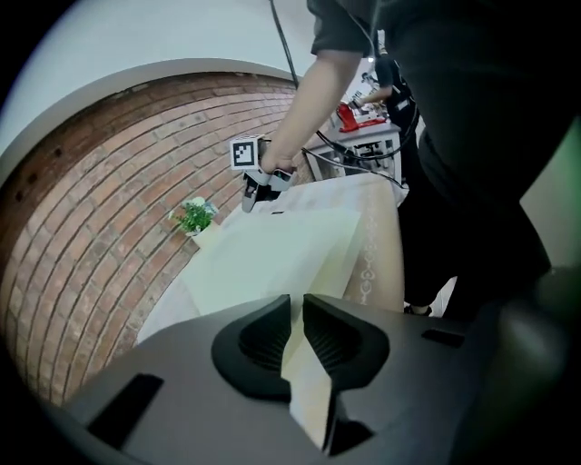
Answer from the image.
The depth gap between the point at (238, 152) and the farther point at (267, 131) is 498 mm.
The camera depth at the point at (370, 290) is 163 mm.
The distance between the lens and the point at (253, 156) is 285 mm.
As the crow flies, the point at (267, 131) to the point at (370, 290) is 993 mm.
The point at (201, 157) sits 473 mm from the camera.
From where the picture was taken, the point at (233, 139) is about 588 mm away.
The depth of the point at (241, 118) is 609 mm.
